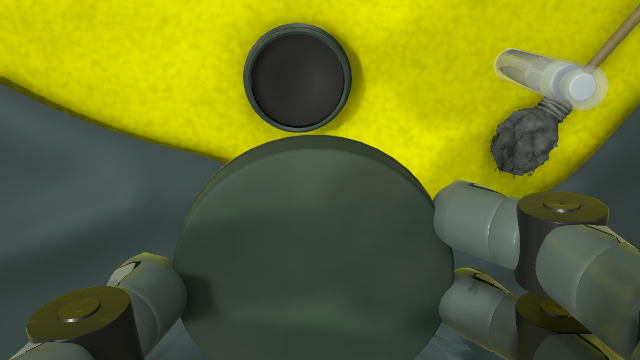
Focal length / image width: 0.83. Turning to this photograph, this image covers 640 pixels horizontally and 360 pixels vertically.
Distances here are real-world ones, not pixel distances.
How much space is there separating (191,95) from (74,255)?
0.126m

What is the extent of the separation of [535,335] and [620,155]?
278 mm

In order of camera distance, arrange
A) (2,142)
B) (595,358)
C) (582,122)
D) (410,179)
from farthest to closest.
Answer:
(582,122)
(2,142)
(410,179)
(595,358)

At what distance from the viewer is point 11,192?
0.326 m

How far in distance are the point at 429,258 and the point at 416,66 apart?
0.749 ft

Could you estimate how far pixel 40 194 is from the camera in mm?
326

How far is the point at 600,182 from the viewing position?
1.119 feet

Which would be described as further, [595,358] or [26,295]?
[26,295]

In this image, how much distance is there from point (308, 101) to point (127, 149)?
4.49 inches

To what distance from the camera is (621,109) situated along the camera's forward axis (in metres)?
0.344

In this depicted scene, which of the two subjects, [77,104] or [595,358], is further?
[77,104]

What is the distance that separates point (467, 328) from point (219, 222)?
2.38 inches

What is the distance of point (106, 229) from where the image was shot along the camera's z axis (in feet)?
1.080

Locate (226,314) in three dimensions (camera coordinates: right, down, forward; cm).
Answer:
(-2.2, 3.1, 12.4)

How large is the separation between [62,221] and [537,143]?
29.3 centimetres

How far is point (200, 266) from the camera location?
12.0cm

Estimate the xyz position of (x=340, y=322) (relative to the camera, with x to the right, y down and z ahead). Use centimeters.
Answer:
(0.5, 3.4, 12.7)

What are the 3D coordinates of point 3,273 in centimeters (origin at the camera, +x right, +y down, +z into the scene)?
(-20.1, 5.9, 33.7)

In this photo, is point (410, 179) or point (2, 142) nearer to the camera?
point (410, 179)

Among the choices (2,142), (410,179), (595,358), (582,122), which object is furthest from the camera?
(582,122)

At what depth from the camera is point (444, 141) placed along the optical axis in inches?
13.63

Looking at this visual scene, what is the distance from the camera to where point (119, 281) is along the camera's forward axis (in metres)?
0.114

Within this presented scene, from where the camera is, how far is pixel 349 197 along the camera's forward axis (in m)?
0.116
